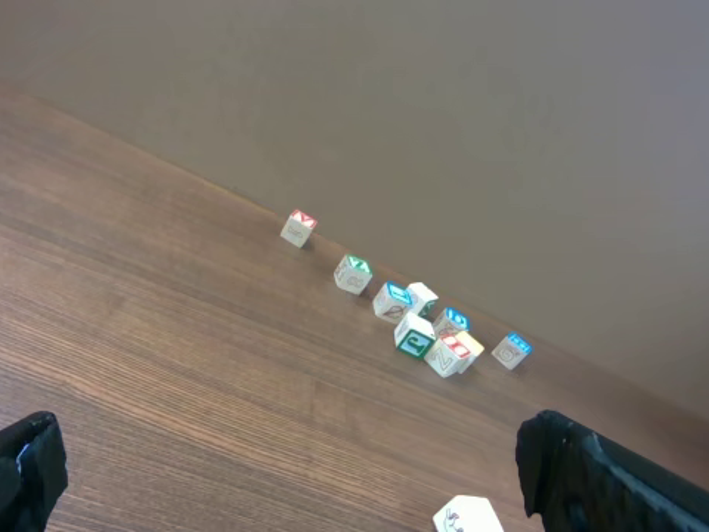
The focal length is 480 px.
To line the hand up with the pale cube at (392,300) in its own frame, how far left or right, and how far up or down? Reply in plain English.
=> Shift 9.8 cm to the right and 18.9 cm down.
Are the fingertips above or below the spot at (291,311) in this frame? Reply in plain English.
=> The fingertips appear below the spot at (291,311) in the frame.
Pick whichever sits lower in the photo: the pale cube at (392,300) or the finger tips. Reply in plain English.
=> The finger tips are lower in the photo.
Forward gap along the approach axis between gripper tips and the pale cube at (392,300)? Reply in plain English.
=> 38.1 cm.
